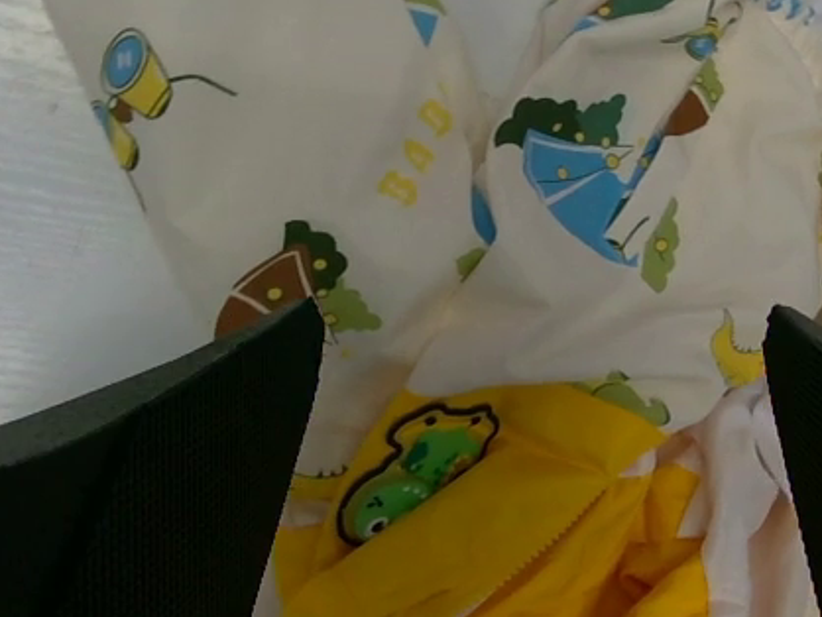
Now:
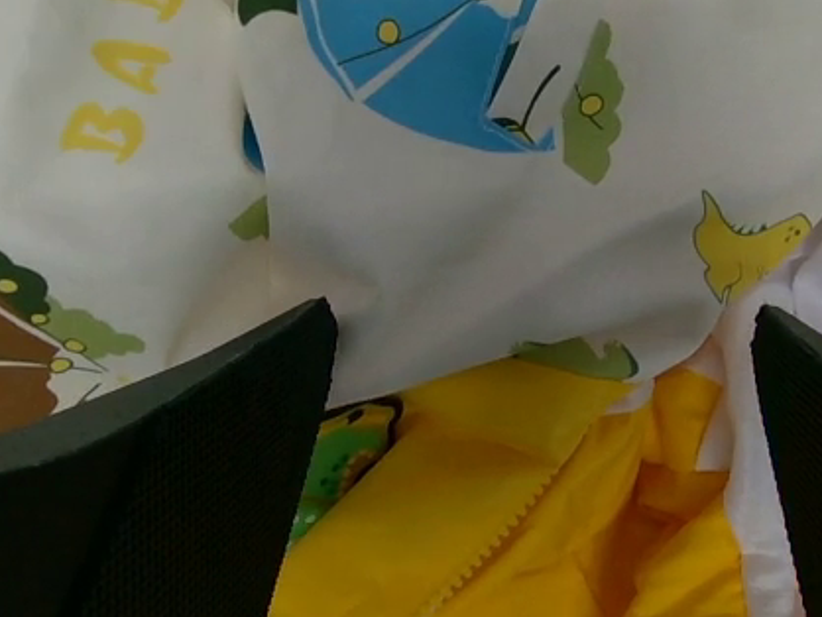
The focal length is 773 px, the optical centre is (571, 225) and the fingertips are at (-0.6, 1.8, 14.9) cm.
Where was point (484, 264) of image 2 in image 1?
[590, 323]
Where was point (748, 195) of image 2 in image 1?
[744, 324]
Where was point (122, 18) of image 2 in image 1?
[420, 130]
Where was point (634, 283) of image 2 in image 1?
[674, 360]
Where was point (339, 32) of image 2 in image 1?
[539, 165]
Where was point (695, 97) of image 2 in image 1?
[719, 255]
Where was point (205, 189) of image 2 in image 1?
[445, 235]
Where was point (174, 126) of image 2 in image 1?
[434, 195]
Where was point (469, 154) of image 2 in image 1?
[592, 254]
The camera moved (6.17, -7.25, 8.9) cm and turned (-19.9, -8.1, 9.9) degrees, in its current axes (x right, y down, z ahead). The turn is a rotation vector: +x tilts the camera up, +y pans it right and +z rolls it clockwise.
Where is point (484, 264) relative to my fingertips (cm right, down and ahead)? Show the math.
Match in image 1: (590, 323)
Lens distortion: small
With the camera's turn undone = (590, 323) rotated by (19.9, 8.1, -9.9) degrees = (696, 37)
Shift in y = 37 - 264 = -227 px
Pixels from centre = 37 - 225 = -188 px
Depth = (focal length * move down - pixels from centre * move ahead) / shift = (773 * (-7.25) - (-188) * 8.9) / (-227) = (-5604.25 - (-1673.2)) / (-227) = -3931.05 / (-227) = 17.3 cm
Right of the camera = (x - centre x) * depth / focal length = (484 - 571) * 17.3 / 773 = -1.9 cm
Down from the camera = (y - centre y) * depth / focal length = (264 - 225) * 17.3 / 773 = 0.9 cm
Offset = (right, down, depth) - fingertips = (-1.9, 0.9, 17.3) - (-0.6, 1.8, 14.9) = (-1.3, -0.9, 2.4) cm
Between the fingers? no
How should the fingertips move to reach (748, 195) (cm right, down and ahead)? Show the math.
Match in image 1: (744, 324)
Lens distortion: small
With the camera's turn undone = (744, 324) rotated by (19.9, 8.1, -9.9) degrees = (861, 7)
Shift in y = 7 - 195 = -188 px
Pixels from centre = 7 - 225 = -218 px
Depth = (focal length * move down - pixels from centre * move ahead) / shift = (773 * (-7.25) - (-218) * 8.9) / (-188) = (-5604.25 - (-1940.2)) / (-188) = -3664.05 / (-188) = 19.5 cm
Right of the camera = (x - centre x) * depth / focal length = (748 - 571) * 19.5 / 773 = 4.5 cm
Down from the camera = (y - centre y) * depth / focal length = (195 - 225) * 19.5 / 773 = -0.8 cm
Offset = (right, down, depth) - fingertips = (4.5, -0.8, 19.5) - (-0.6, 1.8, 14.9) = (5.1, -2.6, 4.6) cm
Between the fingers? no
